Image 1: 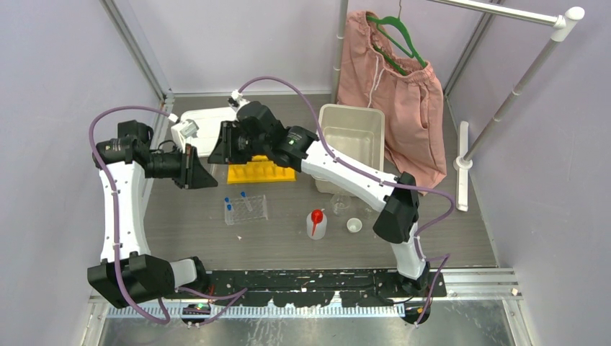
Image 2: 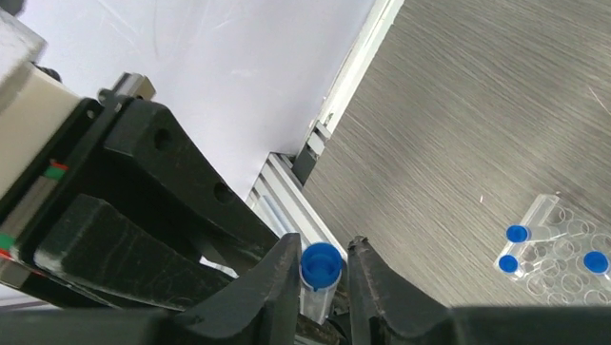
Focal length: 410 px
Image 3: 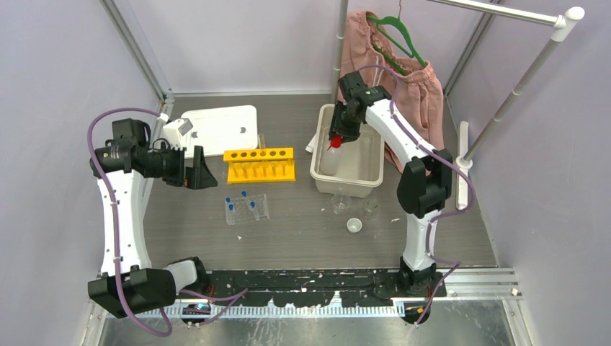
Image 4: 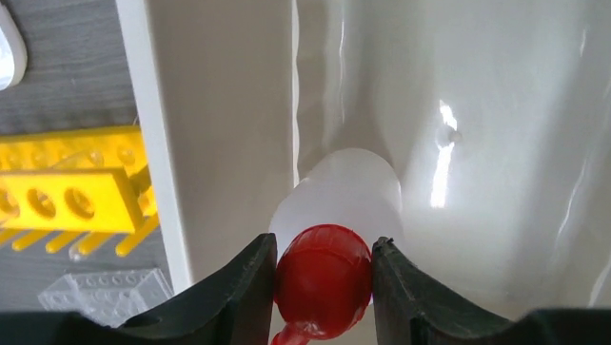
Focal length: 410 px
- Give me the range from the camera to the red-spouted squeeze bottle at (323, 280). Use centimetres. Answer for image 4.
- About 11.9 cm.
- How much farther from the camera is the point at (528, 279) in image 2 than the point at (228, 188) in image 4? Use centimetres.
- 16.5 cm.
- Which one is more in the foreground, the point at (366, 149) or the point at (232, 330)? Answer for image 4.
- The point at (232, 330).
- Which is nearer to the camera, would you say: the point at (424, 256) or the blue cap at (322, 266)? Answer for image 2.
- The blue cap at (322, 266).
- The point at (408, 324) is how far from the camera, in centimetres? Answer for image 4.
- About 6.9 cm.
